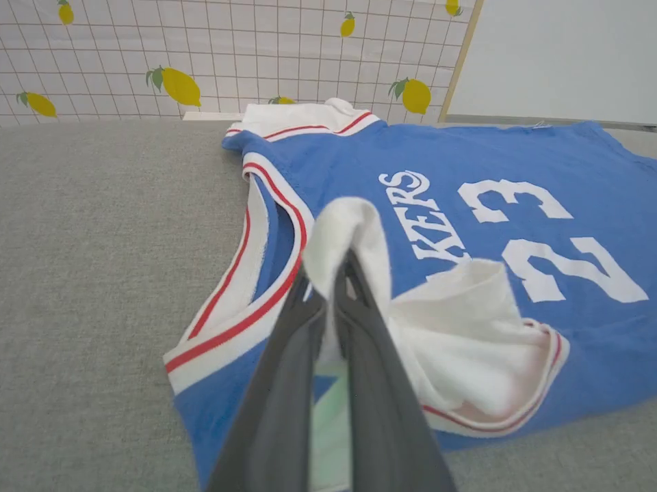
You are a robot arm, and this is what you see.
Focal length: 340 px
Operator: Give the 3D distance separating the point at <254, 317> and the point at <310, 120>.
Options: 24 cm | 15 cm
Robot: 24 cm
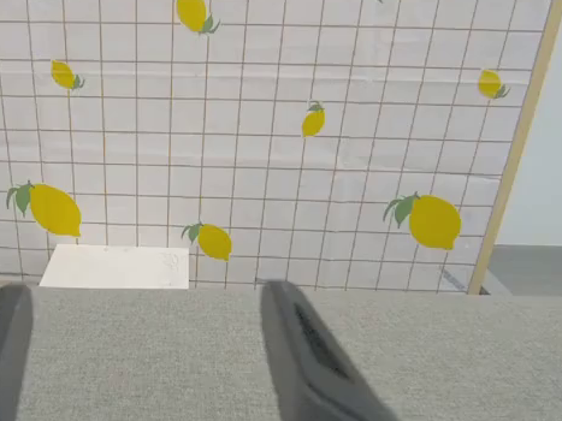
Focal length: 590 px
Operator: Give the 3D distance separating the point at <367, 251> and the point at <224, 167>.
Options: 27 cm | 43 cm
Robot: 27 cm
